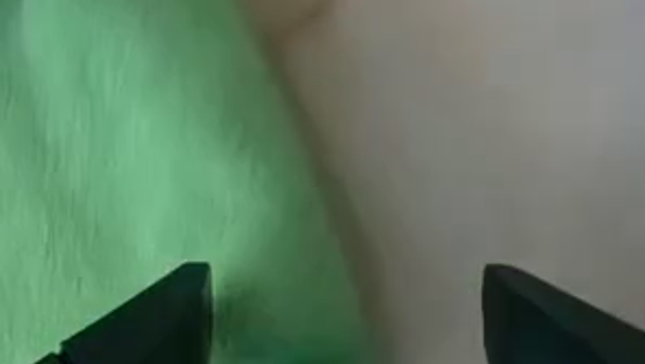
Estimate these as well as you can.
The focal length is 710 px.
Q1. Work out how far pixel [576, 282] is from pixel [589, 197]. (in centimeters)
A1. 1.4 centimeters

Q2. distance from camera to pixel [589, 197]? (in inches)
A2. 4.5 inches

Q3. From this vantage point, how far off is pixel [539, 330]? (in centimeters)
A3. 8.7 centimeters

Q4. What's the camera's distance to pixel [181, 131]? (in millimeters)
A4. 142 millimeters

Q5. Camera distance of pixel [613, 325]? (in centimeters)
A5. 8.5 centimeters

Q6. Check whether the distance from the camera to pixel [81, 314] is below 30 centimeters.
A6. yes

